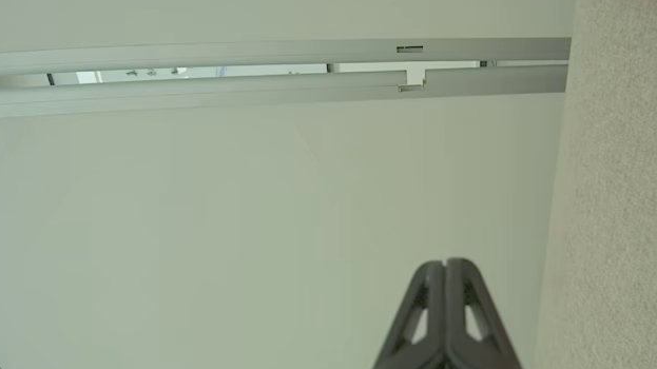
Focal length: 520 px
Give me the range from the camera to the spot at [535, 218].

77.4 centimetres

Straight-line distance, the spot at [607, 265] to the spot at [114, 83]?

65.1 centimetres

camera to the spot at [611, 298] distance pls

29.1 centimetres

